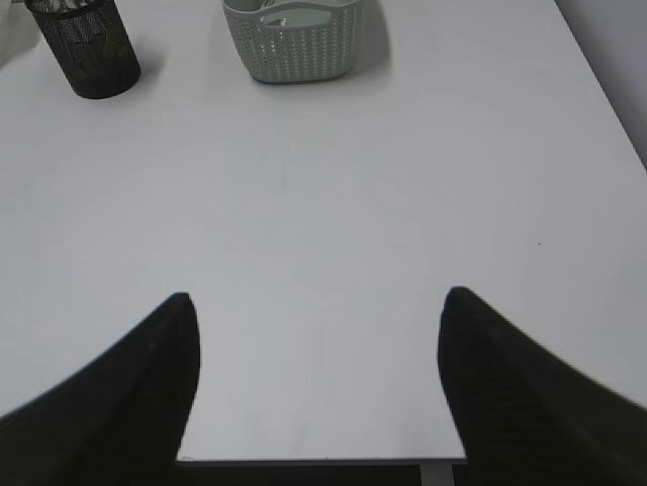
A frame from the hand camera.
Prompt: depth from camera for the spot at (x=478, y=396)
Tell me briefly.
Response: About 10 cm.

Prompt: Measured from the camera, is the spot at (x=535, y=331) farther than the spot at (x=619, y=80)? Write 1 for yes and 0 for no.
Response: 0

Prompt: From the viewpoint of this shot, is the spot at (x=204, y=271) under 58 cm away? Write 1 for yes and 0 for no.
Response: 1

